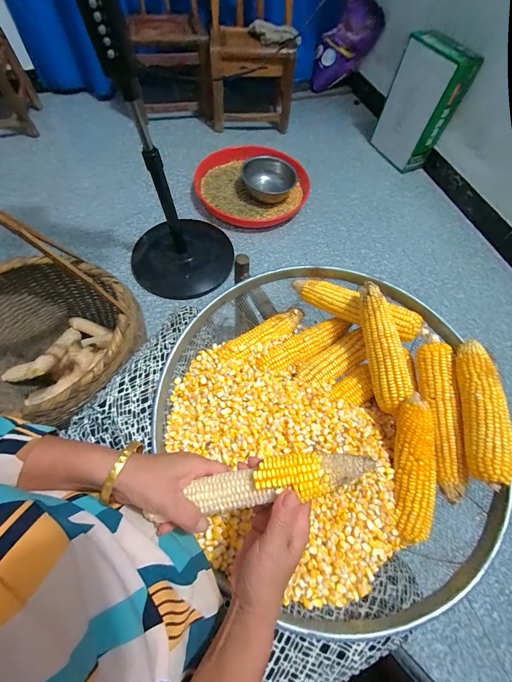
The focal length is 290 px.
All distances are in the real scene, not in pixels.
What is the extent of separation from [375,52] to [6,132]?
5.219ft

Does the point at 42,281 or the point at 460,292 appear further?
the point at 460,292

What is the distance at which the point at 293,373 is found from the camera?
0.49m

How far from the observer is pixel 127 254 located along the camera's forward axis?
1.02 meters

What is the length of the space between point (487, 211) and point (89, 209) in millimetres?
1535

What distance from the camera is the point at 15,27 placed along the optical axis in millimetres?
1210

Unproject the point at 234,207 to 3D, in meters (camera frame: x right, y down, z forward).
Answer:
(-0.084, -0.520, 1.125)

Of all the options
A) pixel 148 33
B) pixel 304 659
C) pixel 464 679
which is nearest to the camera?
pixel 304 659

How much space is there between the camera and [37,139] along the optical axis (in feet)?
3.98

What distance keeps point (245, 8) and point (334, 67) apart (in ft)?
1.56

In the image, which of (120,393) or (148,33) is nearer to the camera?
(120,393)

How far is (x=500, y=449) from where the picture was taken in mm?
369

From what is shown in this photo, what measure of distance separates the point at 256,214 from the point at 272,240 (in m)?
0.12

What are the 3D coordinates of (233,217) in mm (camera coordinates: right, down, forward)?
(-85, -473, 1105)

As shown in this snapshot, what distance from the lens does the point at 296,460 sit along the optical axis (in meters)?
0.29

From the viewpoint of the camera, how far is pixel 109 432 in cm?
38.7

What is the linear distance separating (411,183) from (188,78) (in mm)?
1113

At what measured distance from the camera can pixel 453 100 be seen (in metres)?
1.05

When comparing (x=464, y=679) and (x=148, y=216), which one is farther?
(x=148, y=216)

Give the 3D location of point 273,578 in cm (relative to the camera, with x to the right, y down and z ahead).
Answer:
(1.5, 21.1, 25.6)

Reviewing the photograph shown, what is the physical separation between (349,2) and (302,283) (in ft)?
5.39

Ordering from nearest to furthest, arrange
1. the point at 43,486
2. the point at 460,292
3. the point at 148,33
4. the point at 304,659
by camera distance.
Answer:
the point at 43,486
the point at 304,659
the point at 460,292
the point at 148,33

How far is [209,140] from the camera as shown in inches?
51.79
